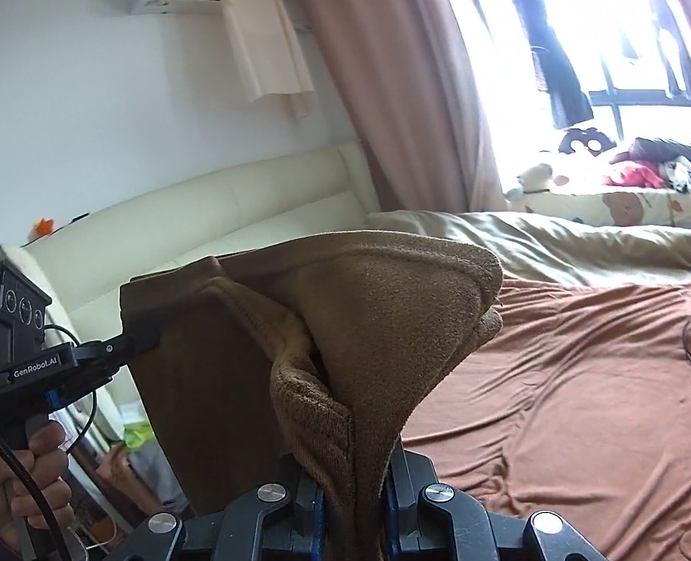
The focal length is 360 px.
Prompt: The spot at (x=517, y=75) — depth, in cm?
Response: Around 172.1 cm.

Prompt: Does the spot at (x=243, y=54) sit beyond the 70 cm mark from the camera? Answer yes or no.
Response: Yes

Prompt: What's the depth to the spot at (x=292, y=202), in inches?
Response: That's 64.3 in.

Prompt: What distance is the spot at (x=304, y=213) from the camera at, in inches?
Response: I'd estimate 65.5 in.

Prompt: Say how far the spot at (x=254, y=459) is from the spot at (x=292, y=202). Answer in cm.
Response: It comes to 156.7 cm.

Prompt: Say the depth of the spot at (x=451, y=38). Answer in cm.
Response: I'd estimate 145.8 cm.

